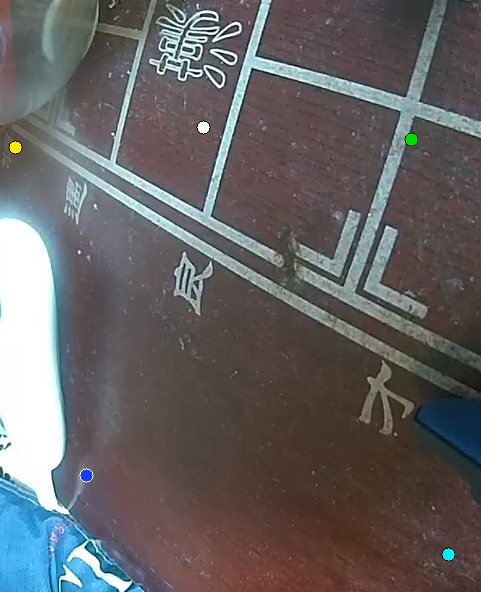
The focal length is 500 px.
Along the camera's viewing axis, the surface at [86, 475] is 23.6 cm out.
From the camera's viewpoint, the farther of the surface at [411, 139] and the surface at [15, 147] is the surface at [15, 147].
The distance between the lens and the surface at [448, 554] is 12.1 cm.
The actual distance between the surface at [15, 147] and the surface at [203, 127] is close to 13.6 cm.
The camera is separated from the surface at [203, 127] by 14.8 cm.
